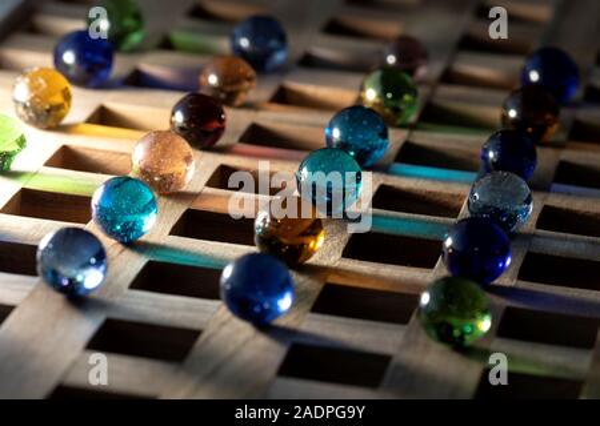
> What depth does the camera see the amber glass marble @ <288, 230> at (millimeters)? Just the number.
442
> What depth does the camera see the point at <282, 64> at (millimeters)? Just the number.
570
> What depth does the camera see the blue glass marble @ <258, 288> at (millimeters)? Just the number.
417
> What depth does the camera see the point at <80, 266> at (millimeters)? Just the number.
427
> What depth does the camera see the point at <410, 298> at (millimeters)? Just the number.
438
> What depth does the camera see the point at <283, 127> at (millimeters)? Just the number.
525
